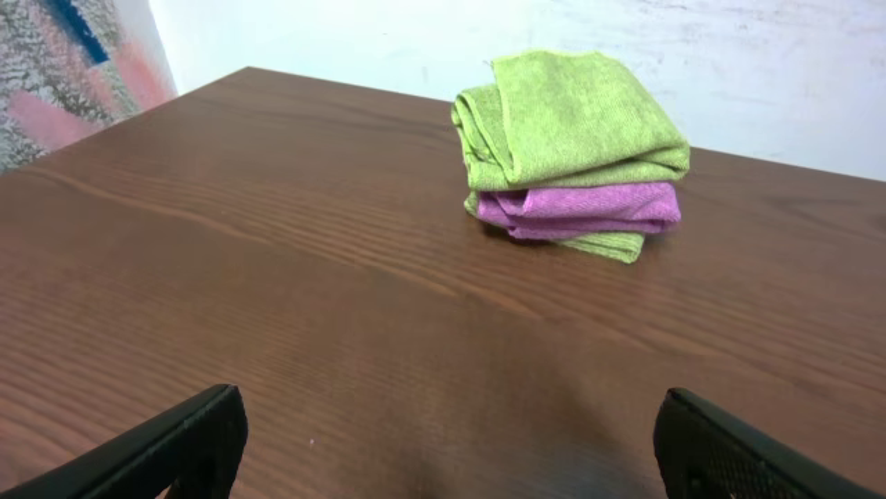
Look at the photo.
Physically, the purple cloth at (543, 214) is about 0.148 meters in length.
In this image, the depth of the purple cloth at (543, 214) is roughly 0.321 meters.
